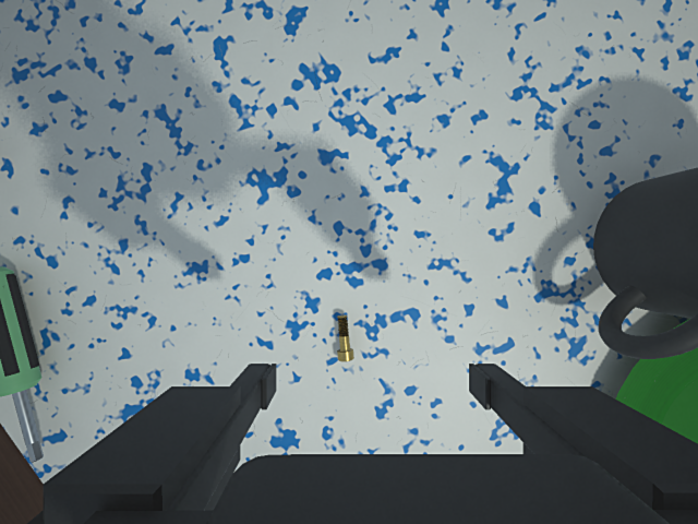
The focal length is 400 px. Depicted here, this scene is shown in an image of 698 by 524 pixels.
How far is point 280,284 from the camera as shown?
0.227m

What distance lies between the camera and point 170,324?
0.744 feet

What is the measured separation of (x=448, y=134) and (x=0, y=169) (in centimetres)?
25.5

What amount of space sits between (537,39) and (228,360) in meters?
0.254

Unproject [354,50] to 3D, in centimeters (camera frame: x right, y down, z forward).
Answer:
(0.3, -12.0, 22.4)

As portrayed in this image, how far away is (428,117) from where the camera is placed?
0.225m

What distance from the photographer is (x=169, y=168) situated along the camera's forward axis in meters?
0.225

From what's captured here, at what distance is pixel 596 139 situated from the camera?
0.226 meters

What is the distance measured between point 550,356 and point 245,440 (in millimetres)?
183

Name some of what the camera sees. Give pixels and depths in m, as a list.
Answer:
- screwdriver [17,359]: 0.209 m
- bolt [344,341]: 0.220 m

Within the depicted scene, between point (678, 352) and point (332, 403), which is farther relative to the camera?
point (332, 403)

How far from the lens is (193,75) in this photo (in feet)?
0.734

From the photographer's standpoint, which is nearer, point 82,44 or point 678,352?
point 678,352

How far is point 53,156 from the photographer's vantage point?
22.4 centimetres

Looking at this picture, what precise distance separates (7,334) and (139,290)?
65 millimetres

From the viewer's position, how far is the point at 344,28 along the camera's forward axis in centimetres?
22.4

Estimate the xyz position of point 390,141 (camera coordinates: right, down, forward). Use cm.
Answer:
(2.4, -6.9, 22.6)

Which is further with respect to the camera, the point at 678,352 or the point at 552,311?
the point at 552,311
